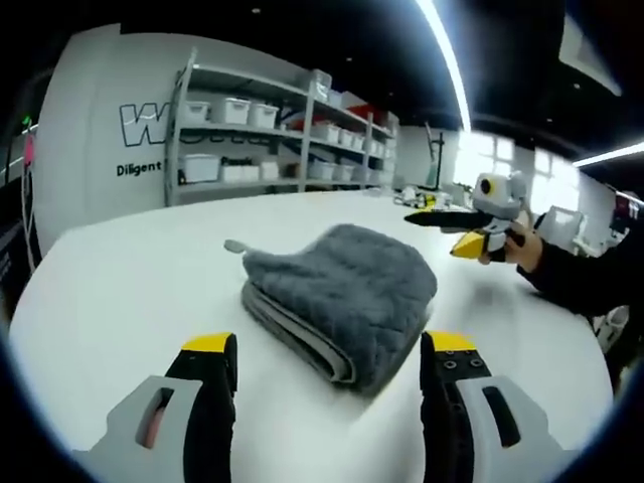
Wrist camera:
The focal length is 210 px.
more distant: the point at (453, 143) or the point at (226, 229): the point at (453, 143)
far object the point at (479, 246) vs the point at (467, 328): the point at (479, 246)
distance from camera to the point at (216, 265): 28.9 cm
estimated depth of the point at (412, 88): 325.1 cm
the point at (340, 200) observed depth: 98.3 cm
